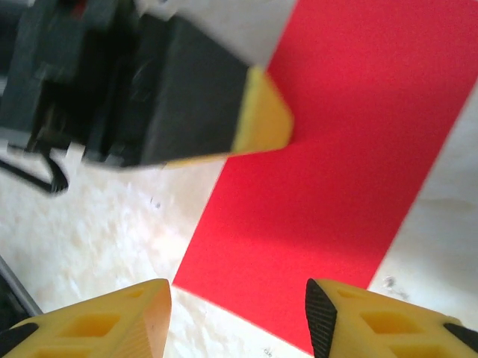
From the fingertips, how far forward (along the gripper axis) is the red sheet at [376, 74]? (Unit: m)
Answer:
~0.102 m
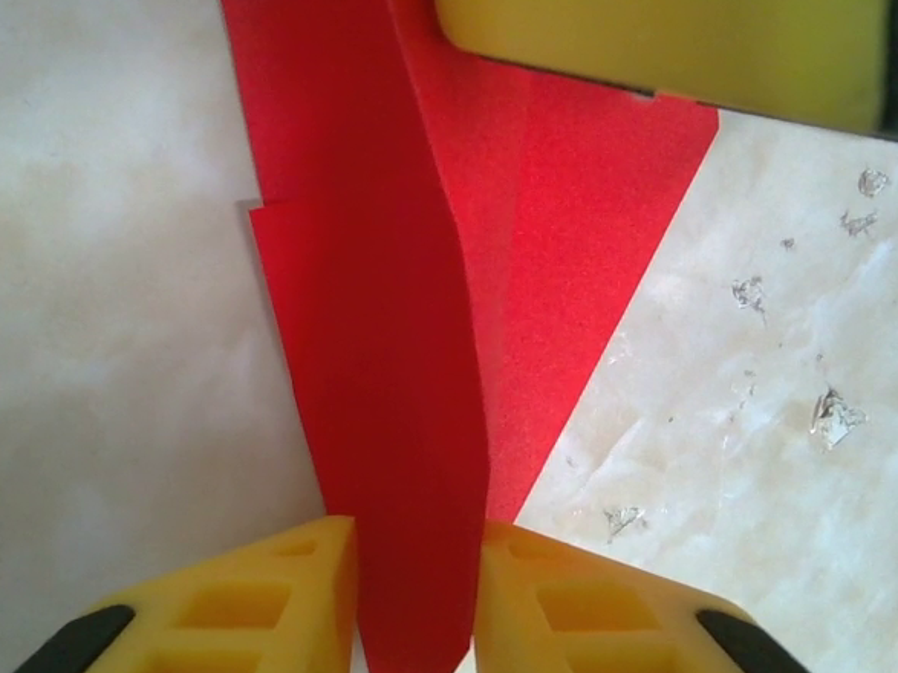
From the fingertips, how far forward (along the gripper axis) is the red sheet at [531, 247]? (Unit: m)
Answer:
~0.032 m
